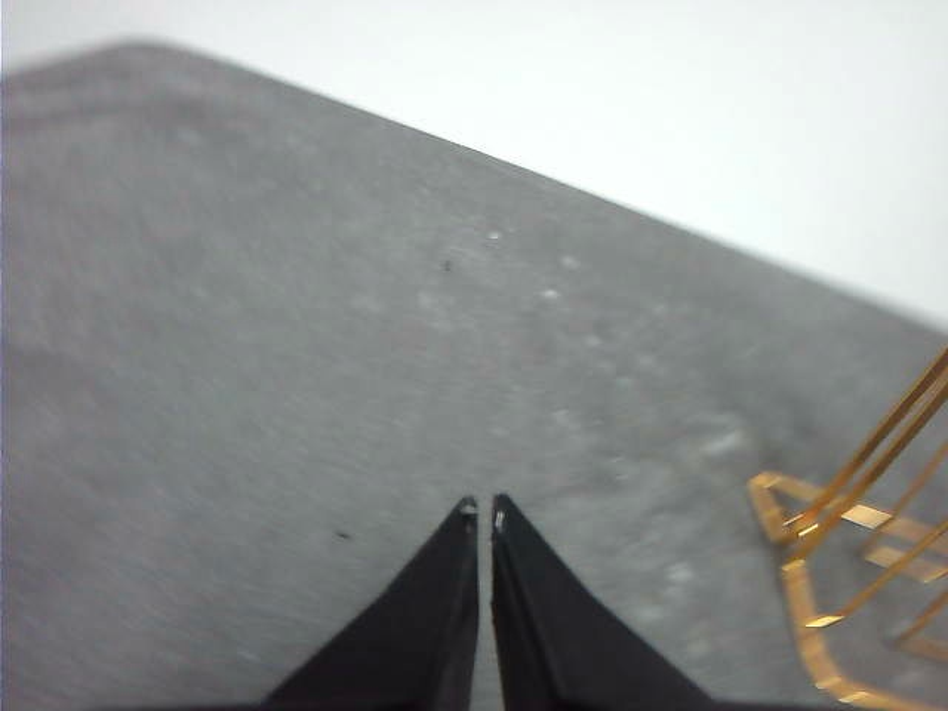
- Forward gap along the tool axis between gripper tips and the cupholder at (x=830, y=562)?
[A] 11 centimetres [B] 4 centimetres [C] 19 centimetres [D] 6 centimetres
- C
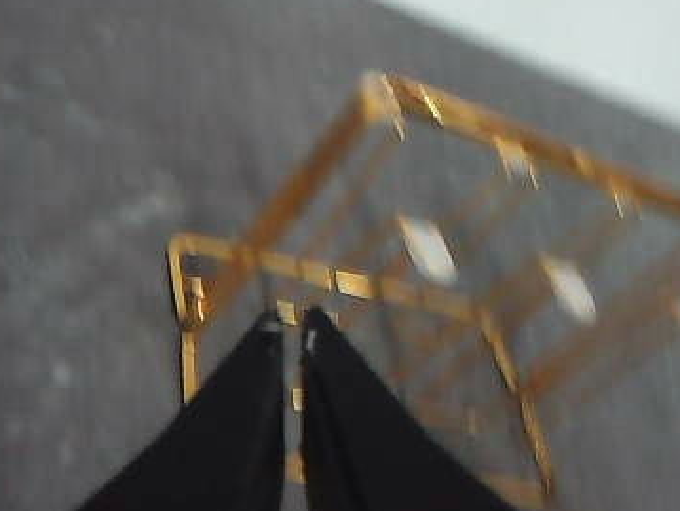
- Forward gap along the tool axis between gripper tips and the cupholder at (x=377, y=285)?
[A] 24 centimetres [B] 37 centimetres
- B
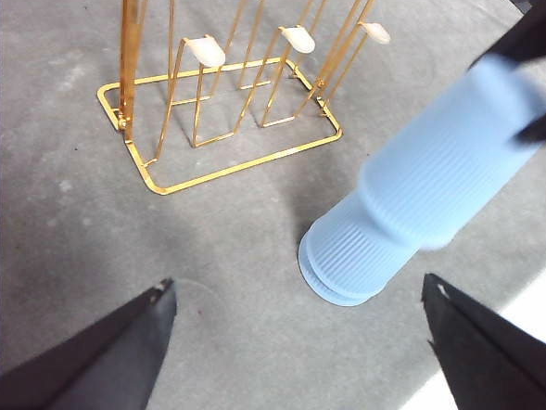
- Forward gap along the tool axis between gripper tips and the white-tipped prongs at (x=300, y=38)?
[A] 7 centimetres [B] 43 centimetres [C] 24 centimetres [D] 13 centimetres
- C
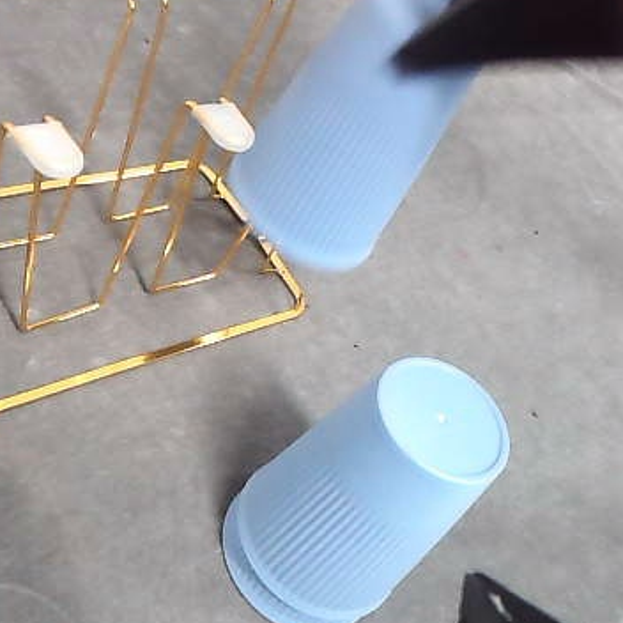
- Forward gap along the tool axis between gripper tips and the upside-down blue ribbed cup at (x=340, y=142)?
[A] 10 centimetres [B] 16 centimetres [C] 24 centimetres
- B
